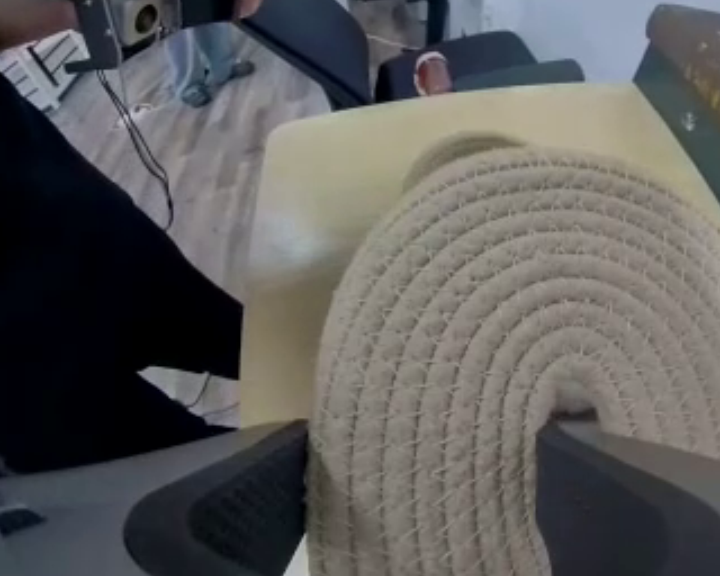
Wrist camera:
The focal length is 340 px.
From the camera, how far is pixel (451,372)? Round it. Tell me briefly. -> It's about 9 centimetres away.
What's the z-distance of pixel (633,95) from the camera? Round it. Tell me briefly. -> About 29 centimetres from the camera.
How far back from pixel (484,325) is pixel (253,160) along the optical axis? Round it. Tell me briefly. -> Depth difference is 139 centimetres.
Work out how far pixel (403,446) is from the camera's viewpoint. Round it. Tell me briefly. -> Around 8 centimetres.
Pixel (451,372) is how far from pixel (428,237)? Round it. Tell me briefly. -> I'd say 4 centimetres.
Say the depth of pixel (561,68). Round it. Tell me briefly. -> That's 47 centimetres.
